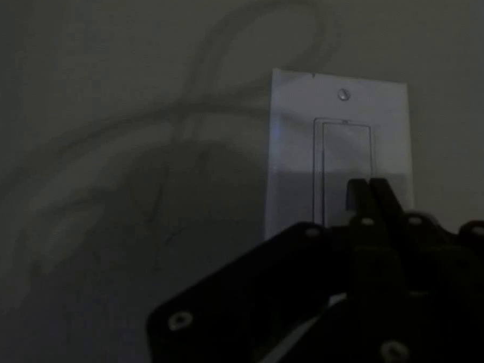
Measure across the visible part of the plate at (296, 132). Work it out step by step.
Actual size ≈ 8.1 cm
Edge pixels: (269, 154), (411, 160)
Apparent size = √((411 − 269)² + (160 − 154)²) = 142 px
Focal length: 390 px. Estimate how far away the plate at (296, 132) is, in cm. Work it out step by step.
Distance from the camera = focal length × actual size ÷ apparent size = 390 × 8.1 ÷ 142 = 22.2 cm
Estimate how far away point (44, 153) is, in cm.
18.6
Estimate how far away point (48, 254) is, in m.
0.18
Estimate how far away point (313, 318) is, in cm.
12.0
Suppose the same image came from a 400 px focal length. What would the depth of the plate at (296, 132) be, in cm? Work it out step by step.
Distance from the camera = focal length × actual size ÷ apparent size = 400 × 8.1 ÷ 142 = 22.8 cm
